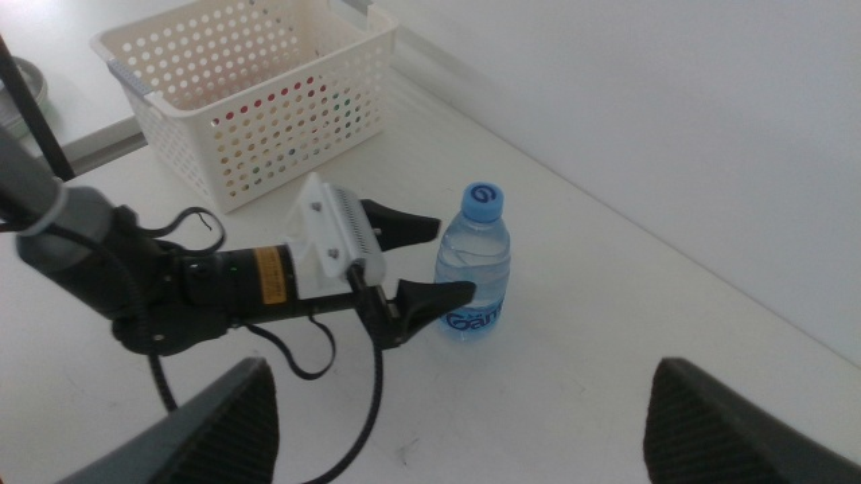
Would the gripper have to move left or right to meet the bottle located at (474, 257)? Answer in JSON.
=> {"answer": "right"}
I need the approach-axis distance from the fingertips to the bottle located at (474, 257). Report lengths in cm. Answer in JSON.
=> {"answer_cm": 34.6}
